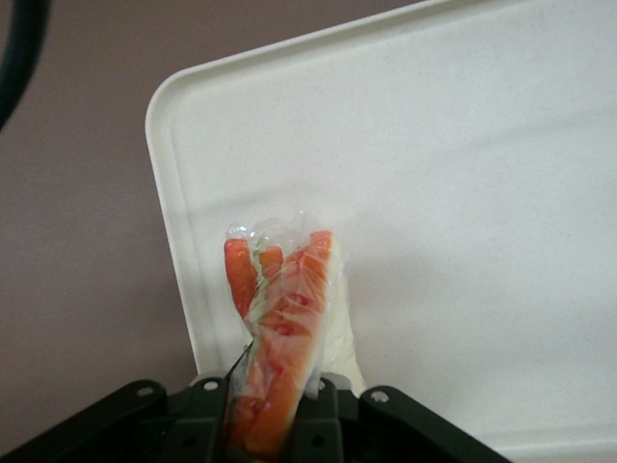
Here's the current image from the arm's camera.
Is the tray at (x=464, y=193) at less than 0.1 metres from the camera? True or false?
False.
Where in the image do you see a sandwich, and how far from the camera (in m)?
(x=283, y=318), 0.137 metres
